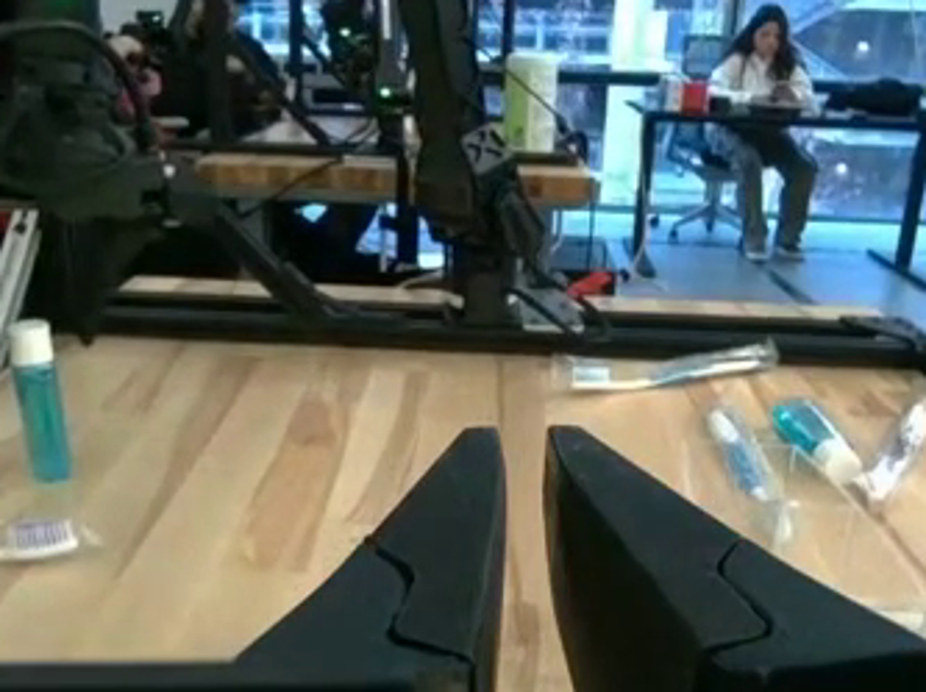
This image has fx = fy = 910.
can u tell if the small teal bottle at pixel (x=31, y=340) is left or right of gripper left
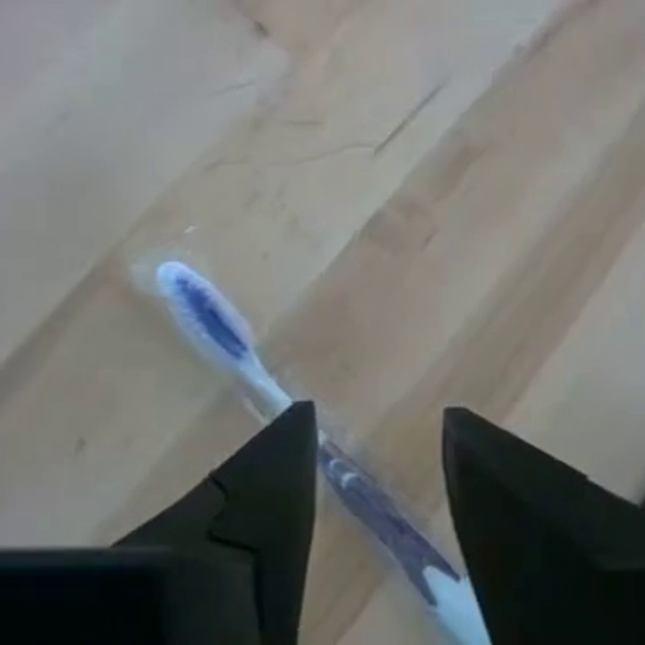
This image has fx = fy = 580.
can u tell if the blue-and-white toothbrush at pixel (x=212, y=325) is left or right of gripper left
